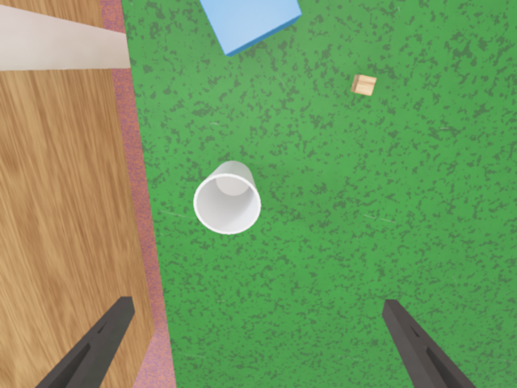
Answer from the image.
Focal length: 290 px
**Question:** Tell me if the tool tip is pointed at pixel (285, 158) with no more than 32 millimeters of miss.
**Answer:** No.

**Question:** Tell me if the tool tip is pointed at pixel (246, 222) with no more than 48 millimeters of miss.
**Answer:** No.

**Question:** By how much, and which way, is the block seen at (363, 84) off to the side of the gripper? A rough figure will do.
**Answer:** Right by 14 centimeters.

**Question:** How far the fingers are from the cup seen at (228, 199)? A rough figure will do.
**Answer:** 36 centimeters.

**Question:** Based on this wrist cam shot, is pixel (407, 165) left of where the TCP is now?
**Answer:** No.

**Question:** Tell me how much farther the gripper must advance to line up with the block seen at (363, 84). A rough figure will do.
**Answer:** 34 centimeters.

